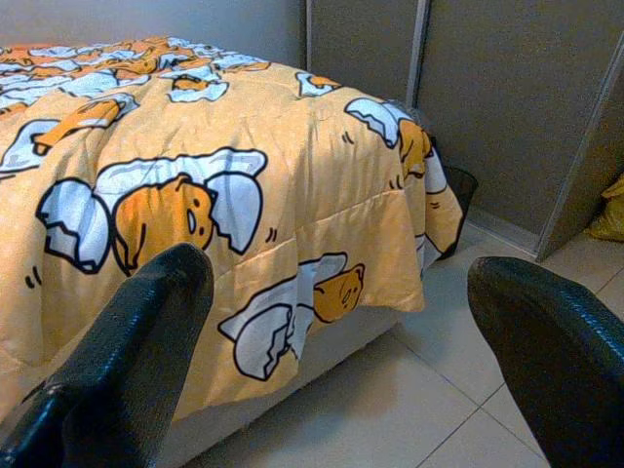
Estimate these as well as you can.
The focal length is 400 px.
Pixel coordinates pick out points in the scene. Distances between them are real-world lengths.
| pixel column 546, row 386–pixel column 554, row 416 distance | 0.2 in |
| more distant of pixel column 494, row 343 / pixel column 68, row 179 | pixel column 68, row 179 |
| pixel column 326, row 403 minus pixel column 546, row 386 depth | 30.7 in |
